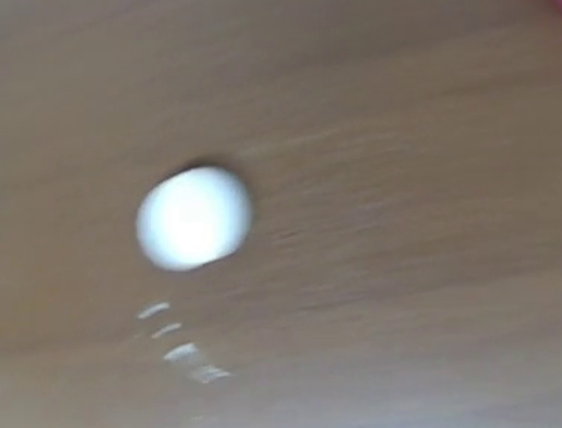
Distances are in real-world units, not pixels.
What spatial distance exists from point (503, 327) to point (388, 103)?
0.424 feet

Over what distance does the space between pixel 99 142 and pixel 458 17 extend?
8.78 inches

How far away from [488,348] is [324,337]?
8.6 cm

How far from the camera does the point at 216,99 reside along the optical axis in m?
0.35

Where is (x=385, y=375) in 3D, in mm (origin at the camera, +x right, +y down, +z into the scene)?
(54, 82, 311)

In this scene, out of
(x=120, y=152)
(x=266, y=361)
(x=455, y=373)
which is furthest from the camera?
(x=120, y=152)

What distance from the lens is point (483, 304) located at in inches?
11.81

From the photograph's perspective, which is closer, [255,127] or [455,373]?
[455,373]

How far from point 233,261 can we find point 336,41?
13.2 centimetres

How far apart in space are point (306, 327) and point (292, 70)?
0.14m

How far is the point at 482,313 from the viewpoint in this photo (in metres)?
0.30

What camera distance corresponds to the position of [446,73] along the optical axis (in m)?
0.32

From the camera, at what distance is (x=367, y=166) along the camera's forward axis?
324mm

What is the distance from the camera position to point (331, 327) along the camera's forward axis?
321 millimetres

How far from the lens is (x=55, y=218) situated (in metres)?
0.38

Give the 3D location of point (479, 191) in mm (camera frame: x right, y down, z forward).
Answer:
(100, -11, 306)

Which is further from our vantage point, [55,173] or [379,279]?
[55,173]

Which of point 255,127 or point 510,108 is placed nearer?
point 510,108

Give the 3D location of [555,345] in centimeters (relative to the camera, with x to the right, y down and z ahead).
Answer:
(13.9, 6.6, 28.7)

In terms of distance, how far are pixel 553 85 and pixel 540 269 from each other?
94 mm

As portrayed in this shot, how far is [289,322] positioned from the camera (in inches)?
12.90

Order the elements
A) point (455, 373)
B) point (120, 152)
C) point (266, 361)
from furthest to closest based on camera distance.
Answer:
point (120, 152), point (266, 361), point (455, 373)

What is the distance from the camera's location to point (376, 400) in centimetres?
31.0
